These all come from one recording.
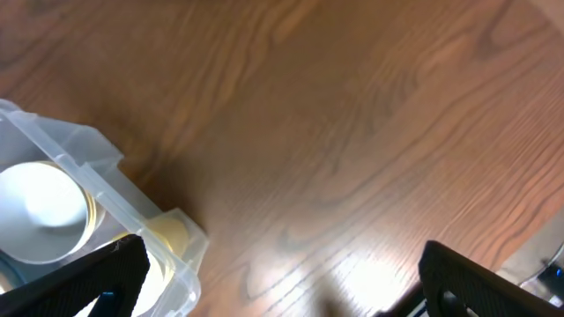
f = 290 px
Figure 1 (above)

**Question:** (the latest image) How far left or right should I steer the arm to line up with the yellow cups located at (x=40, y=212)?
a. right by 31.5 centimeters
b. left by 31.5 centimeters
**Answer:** b. left by 31.5 centimeters

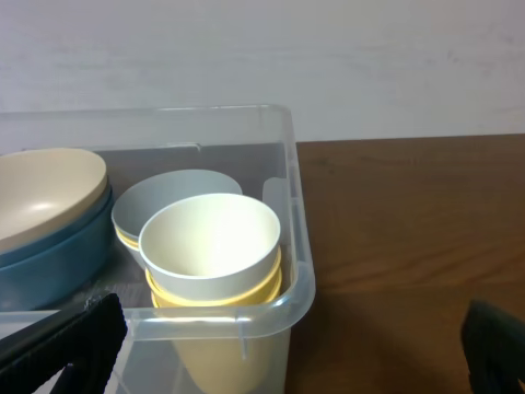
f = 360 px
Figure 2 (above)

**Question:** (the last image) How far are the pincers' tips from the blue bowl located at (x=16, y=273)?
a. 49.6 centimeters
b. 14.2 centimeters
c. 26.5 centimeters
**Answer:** c. 26.5 centimeters

